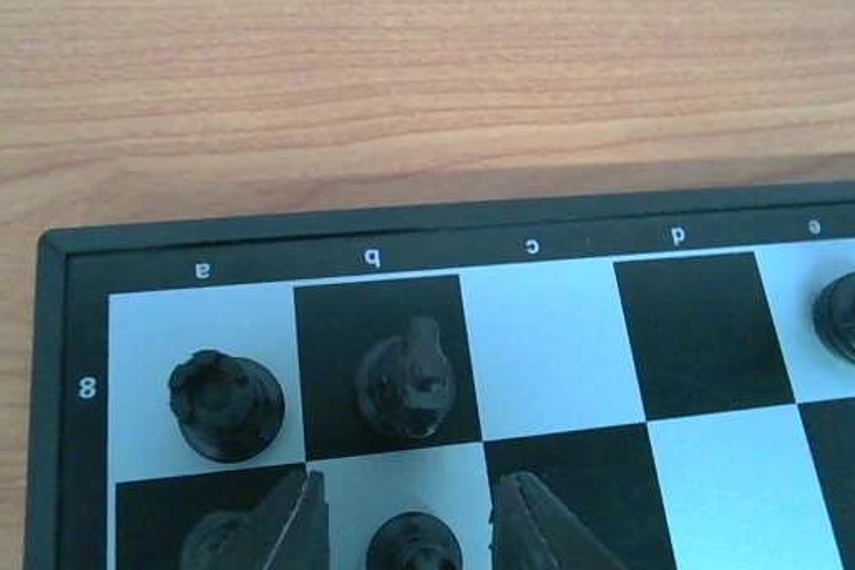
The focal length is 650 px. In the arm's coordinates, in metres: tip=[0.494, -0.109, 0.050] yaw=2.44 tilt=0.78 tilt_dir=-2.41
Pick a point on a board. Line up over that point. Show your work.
Board: at (643, 364)
Going straight down, the gripper lands at: (402, 516)
Gap right in the picture ≈ 0.047 m
Gap up in the picture ≈ 0.027 m
Picture right, in the arm's axes = (cos(yaw), sin(yaw)) = (cos(2.44), sin(2.44)) = (-0.764, 0.645)
Picture up, in the arm's axes = (-sin(yaw), cos(yaw)) = (-0.645, -0.764)
Move = gap right · picture right + gap up · picture up = 0.047 · (-0.764, 0.645) + 0.027 · (-0.645, -0.764) = (-0.053, 0.010) m
Target = tip + move = (0.494, -0.109) + (-0.053, 0.010) = (0.441, -0.099) m
Length of the move = √((-0.053)² + 0.010²) = 0.054 m
Lined up to begin with (within 0.02 m)? 0.054 ≥ 0.02, so no
